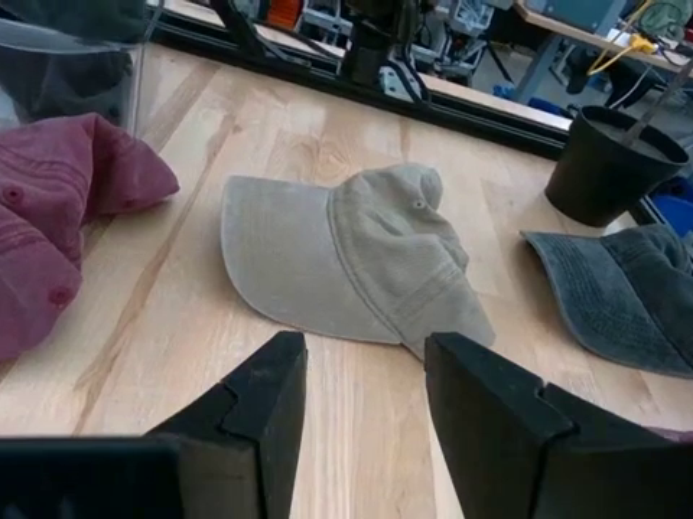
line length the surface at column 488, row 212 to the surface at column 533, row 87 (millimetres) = 2348
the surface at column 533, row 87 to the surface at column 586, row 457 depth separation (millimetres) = 2463
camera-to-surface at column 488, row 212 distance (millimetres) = 497
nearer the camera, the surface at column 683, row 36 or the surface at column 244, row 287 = surface at column 244, row 287
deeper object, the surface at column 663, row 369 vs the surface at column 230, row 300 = surface at column 663, row 369
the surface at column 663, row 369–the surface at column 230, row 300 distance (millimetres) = 345
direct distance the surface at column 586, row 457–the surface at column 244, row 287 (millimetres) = 266
